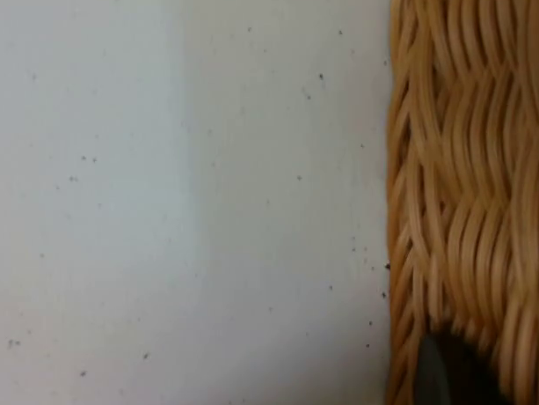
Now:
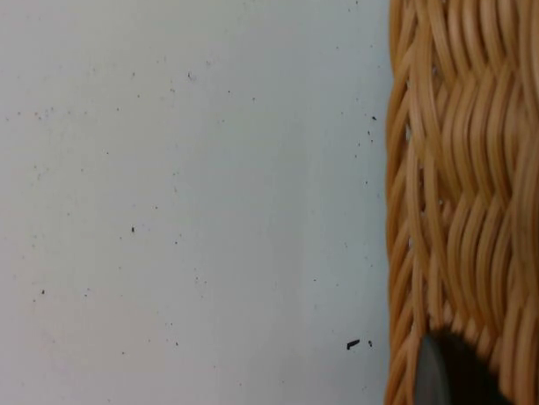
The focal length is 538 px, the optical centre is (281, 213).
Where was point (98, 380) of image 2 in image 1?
out of view
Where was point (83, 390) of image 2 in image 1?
out of view
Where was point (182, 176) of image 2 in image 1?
out of view
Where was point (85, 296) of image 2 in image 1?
out of view
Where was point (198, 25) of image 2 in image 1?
out of view
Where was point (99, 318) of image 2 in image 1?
out of view
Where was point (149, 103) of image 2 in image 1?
out of view
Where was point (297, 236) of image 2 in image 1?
out of view
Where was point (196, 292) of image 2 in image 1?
out of view
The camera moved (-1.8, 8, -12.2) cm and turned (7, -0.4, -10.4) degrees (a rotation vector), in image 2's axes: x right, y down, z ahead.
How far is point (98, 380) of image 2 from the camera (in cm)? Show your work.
Same point in image 1: out of view, so can't triangulate
Depth ≈ 19.7 cm
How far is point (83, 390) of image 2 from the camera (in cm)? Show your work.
Same point in image 1: out of view, so can't triangulate
Depth ≈ 19.4 cm
